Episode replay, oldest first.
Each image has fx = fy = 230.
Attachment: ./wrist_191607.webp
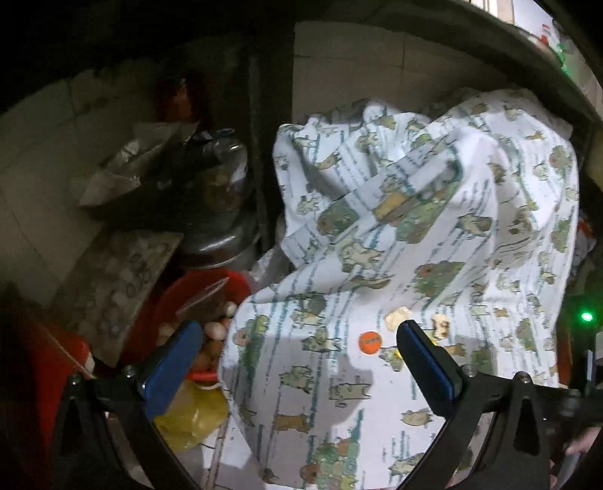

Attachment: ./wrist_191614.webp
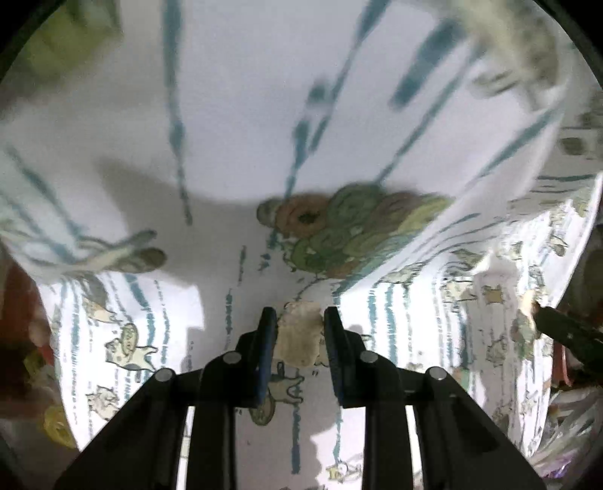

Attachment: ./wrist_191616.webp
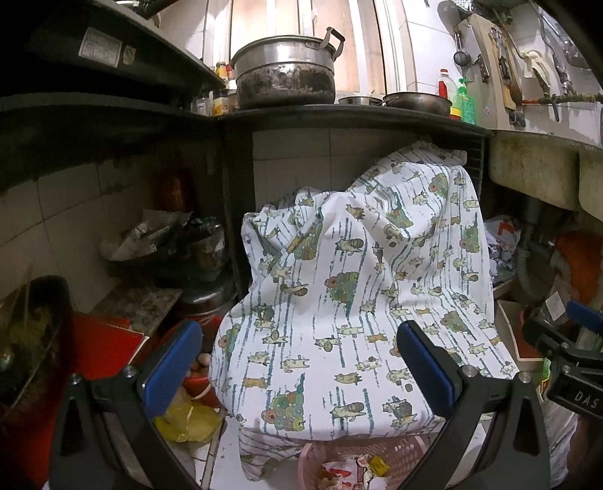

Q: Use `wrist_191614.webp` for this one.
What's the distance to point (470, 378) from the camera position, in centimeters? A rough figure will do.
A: Around 15 centimeters
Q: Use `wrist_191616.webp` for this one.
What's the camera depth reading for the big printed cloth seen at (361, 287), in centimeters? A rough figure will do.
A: Around 47 centimeters
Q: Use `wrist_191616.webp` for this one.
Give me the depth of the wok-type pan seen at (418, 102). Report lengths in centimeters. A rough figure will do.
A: Around 52 centimeters
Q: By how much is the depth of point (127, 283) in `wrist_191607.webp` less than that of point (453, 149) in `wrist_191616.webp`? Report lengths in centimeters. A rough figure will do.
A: 26 centimeters
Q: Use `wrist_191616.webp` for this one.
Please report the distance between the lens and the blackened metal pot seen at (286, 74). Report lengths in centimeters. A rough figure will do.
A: Around 38 centimeters
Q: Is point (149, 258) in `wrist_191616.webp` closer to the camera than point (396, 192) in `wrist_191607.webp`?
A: No
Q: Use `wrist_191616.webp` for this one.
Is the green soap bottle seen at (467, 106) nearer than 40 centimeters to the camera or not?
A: No
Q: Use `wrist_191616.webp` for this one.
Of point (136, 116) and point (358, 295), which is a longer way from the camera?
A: Point (358, 295)
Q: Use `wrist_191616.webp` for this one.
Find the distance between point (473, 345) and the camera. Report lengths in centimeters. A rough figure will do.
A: Around 36 centimeters
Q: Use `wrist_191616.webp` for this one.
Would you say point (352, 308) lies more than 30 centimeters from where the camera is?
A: Yes
